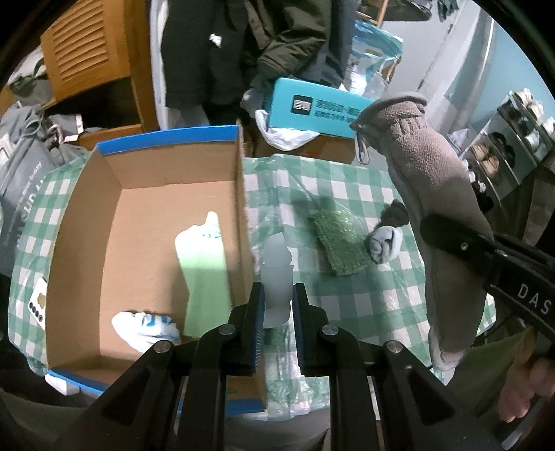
What's the spatial distance between the cardboard box at column 104, row 222 and the surface at column 310, row 82? Measure in millimeters. Return JSON. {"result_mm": 572}
Could you estimate how far the surface at column 253, row 114 is from the camera? Measure in millimeters. Return JSON. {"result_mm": 566}
Depth reading at the surface at column 127, row 287? Measure in millimeters. Return JSON. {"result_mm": 237}
How far away from the viewer does the cardboard box at column 104, row 222 sit? Measure in millimeters. Return JSON. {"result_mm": 250}
How far does the camera sit from the surface at column 107, row 159? Measure in millimeters. Return JSON. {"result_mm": 237}
For this image, determine the depth of the surface at column 310, row 82. Measure in millimeters. Return JSON. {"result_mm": 463}
Checking: how far is the surface at column 185, row 141 from my camera right now? Measure in millimeters. Return JSON. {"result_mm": 249}
